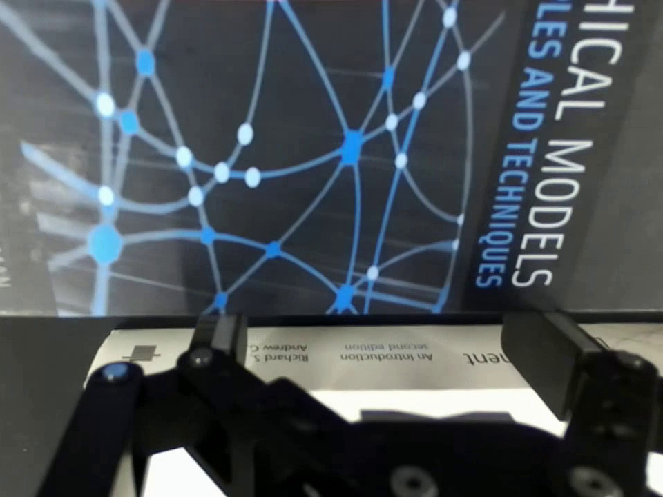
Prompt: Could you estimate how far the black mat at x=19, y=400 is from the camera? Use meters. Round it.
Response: 0.19 meters.

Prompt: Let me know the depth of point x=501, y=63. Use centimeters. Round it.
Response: 11 centimeters.

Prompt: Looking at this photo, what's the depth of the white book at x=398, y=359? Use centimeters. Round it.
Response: 18 centimeters.

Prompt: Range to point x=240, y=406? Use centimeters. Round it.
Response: 9 centimeters.

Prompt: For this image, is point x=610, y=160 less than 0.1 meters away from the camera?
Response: No.

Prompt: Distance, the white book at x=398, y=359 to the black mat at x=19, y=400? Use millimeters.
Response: 164 millimeters.

